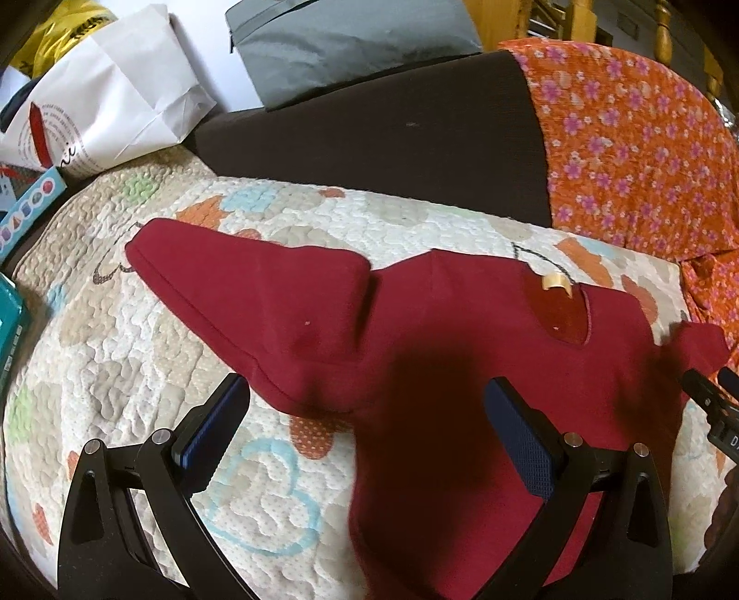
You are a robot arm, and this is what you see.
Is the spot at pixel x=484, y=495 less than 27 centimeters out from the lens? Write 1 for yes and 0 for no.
1
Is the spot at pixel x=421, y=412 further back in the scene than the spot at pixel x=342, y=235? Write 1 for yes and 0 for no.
0
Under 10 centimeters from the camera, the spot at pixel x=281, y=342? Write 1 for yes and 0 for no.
0
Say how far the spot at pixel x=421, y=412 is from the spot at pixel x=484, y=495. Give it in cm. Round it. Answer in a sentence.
The spot at pixel x=421, y=412 and the spot at pixel x=484, y=495 sit about 8 centimeters from each other.
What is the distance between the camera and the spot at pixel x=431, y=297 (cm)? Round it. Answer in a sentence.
The z-distance from the camera to the spot at pixel x=431, y=297 is 26 centimeters.
